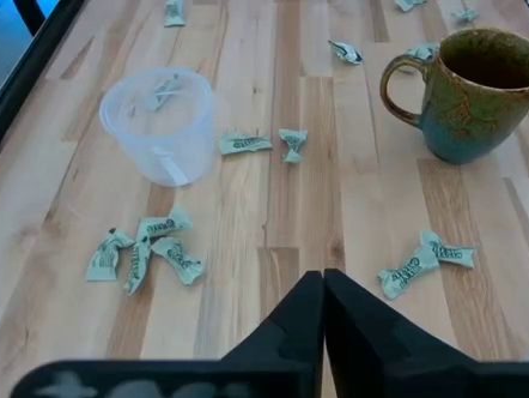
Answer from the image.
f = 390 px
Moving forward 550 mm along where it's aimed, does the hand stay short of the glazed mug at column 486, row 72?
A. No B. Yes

A.

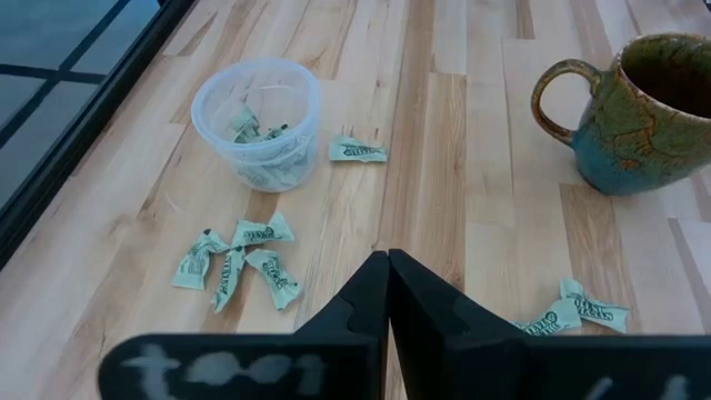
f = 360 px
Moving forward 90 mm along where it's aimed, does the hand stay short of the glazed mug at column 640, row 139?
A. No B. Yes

B.

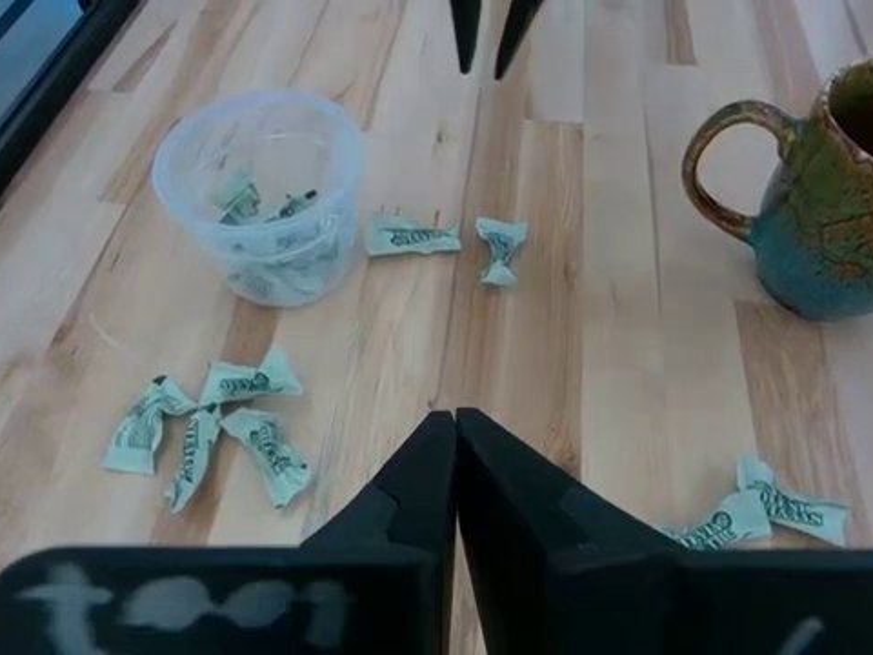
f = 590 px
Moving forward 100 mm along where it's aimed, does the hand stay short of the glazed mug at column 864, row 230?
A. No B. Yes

B.

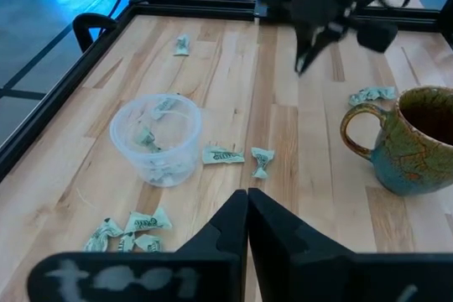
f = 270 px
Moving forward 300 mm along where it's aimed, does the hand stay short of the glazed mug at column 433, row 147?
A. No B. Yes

A.

